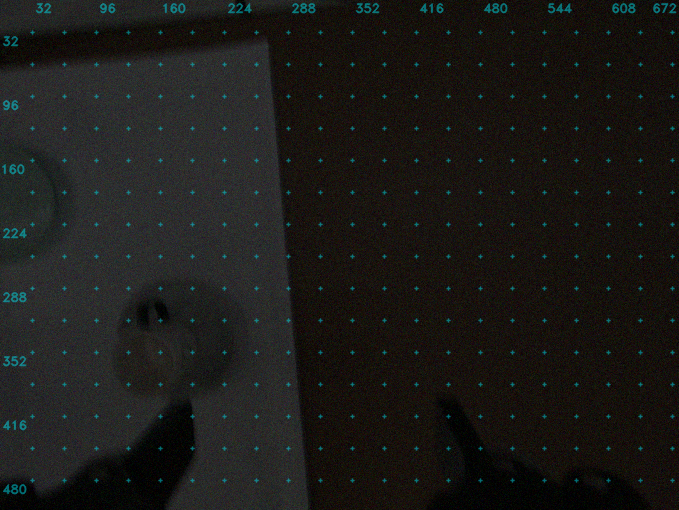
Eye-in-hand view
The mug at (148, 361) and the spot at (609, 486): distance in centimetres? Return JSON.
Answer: {"result_cm": 62.8}
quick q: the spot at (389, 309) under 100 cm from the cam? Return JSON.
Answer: {"result": true}
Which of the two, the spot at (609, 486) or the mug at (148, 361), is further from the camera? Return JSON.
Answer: {"result": "mug at (148, 361)"}
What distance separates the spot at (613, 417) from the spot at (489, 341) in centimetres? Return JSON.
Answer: {"result_cm": 21.2}
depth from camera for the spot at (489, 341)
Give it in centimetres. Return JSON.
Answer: {"result_cm": 60.8}
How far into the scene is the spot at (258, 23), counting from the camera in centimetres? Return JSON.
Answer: {"result_cm": 61.4}
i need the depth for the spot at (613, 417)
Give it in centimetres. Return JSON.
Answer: {"result_cm": 59.9}
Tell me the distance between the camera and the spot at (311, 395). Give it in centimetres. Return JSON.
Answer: {"result_cm": 63.0}
